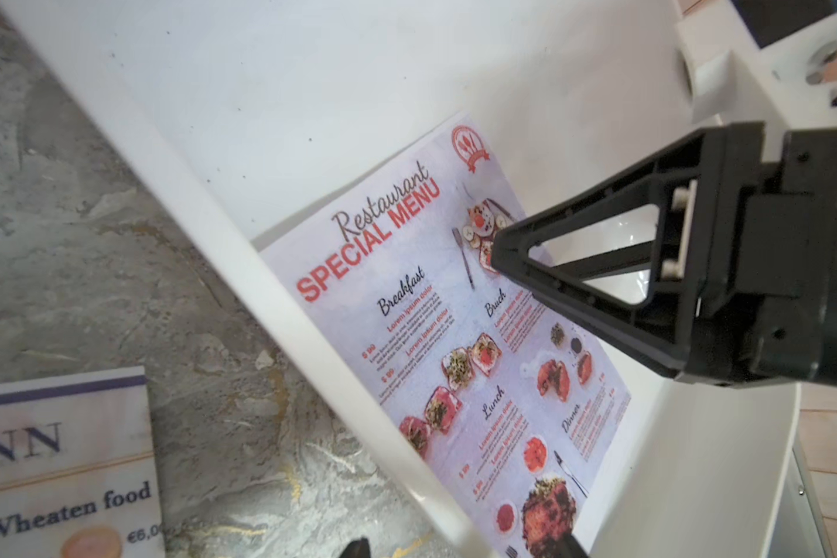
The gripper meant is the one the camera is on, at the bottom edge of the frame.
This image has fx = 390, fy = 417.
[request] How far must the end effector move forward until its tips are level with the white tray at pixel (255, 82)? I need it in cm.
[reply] Approximately 10 centimeters
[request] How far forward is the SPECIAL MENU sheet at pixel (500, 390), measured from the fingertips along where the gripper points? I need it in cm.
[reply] Approximately 10 centimeters
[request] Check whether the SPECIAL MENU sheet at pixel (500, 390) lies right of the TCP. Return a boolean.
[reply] True
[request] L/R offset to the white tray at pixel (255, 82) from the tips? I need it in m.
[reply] Left by 0.07 meters
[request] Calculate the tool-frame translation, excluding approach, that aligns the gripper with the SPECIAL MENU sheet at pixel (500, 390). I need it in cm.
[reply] Right by 2 centimeters, then down by 3 centimeters
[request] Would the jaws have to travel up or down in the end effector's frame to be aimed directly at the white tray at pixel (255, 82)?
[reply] Up
